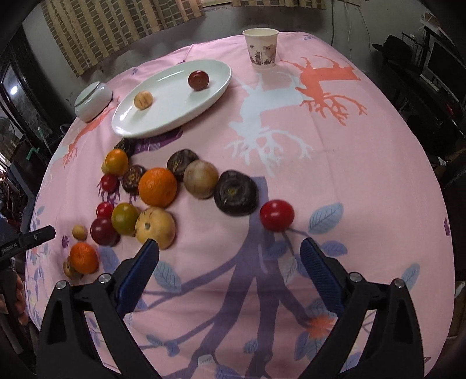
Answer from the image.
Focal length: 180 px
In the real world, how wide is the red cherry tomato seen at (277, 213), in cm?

~3.2 cm

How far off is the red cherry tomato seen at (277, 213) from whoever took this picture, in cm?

~15.7 cm

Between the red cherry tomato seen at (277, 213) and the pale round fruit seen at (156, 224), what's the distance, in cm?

~11.9 cm

